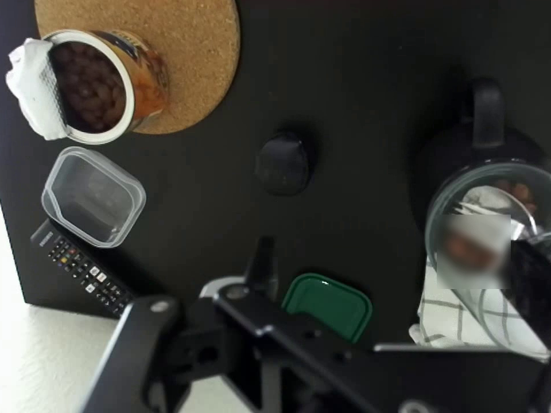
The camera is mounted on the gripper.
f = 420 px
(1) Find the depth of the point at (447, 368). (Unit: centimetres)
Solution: Roughly 8.8 cm from the viewpoint.
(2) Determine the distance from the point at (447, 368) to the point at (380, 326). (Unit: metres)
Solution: Around 0.388 m.
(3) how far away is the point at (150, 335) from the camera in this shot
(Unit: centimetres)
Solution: 9.9 cm or so.
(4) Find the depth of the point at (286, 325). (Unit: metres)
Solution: Approximately 0.094 m.
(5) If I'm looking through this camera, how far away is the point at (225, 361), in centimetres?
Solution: Close to 11.7 cm.
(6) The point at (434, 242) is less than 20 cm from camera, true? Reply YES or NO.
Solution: NO
